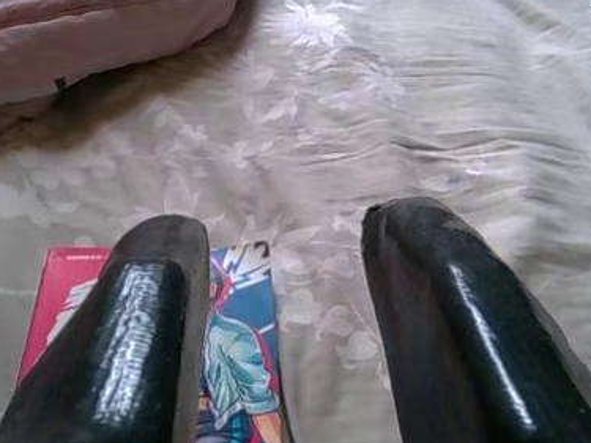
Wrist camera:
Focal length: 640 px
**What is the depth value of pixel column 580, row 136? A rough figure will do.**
Roughly 56 cm.

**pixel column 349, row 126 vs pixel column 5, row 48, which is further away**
Pixel column 349, row 126, by depth.

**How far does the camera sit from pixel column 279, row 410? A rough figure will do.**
That's 35 cm.

